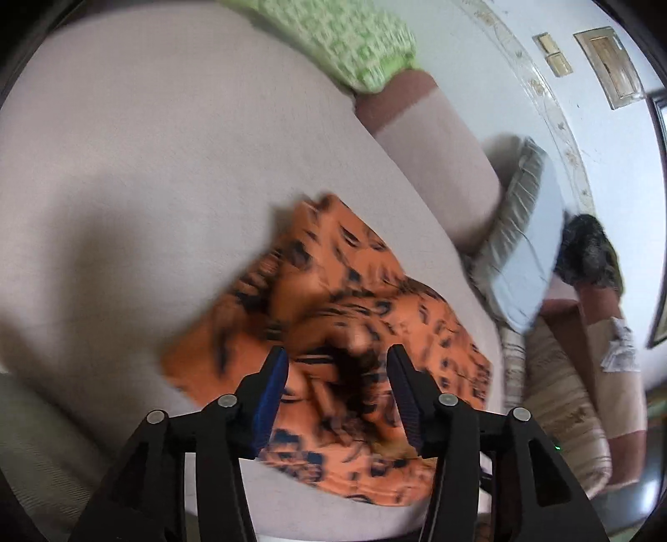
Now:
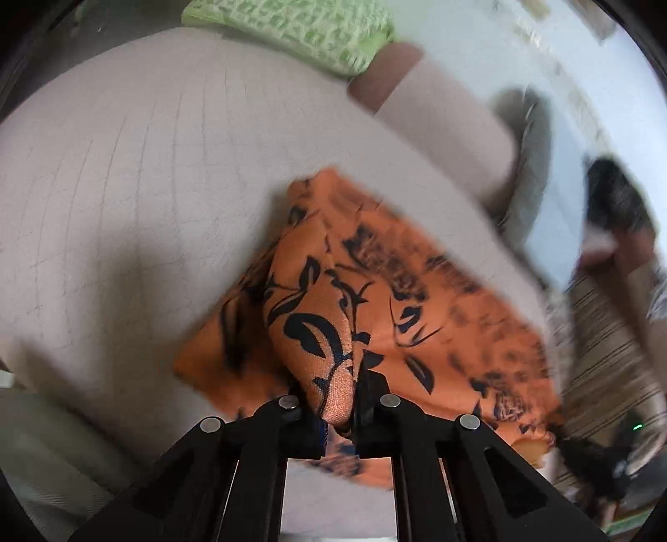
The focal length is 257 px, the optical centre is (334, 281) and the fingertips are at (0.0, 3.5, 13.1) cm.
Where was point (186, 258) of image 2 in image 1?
[186, 254]
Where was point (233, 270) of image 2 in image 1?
[229, 272]
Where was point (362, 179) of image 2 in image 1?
[355, 201]
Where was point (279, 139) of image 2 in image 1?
[287, 148]
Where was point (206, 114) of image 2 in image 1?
[224, 107]
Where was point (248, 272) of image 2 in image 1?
[245, 274]
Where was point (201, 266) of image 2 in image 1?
[199, 264]
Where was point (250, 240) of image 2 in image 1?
[249, 245]
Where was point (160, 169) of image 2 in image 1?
[172, 157]
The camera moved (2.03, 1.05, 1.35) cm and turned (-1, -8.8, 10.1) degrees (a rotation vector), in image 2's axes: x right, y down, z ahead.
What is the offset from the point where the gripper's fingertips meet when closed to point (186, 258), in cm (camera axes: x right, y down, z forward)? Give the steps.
In image 1: (186, 254)
Lens distortion: large, but it mostly cancels out here
Corrected for the turn = (186, 254) rotated by (1, 8.8, -10.1) degrees = (232, 273)
Disparity in x = 232 - 186 = 46 px
Pixels from centre = 232 - 334 = -102 px
Depth = (focal length × move right - pixels from centre × move ahead) / disparity = (257 × 2.03 - (-102) × 1.35) / 46 = (521.71 - (-137.7)) / 46 = 659.41 / 46 = 14.3 cm
Right of the camera ≈ -9.4 cm
Down from the camera ≈ -1.5 cm
Offset = (right, down, depth) - fingertips = (-9.4, -1.5, 14.3) - (0.0, 3.5, 13.1) = (-9.4, -5.0, 1.2) cm
Between the fingers? no
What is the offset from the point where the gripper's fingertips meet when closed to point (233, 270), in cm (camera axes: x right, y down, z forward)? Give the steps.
In image 1: (229, 272)
Lens distortion: small
Corrected for the turn = (229, 272) rotated by (1, 8.8, -10.1) degrees = (272, 282)
Disparity in x = 272 - 233 = 39 px
Pixels from centre = 272 - 334 = -62 px
Depth = (focal length × move right - pixels from centre × move ahead) / disparity = (257 × 2.03 - (-62) × 1.35) / 39 = (521.71 - (-83.7)) / 39 = 605.41 / 39 = 15.5 cm
Right of the camera ≈ -6.5 cm
Down from the camera ≈ -0.7 cm
Offset = (right, down, depth) - fingertips = (-6.5, -0.7, 15.5) - (0.0, 3.5, 13.1) = (-6.5, -4.2, 2.4) cm
Between the fingers? no
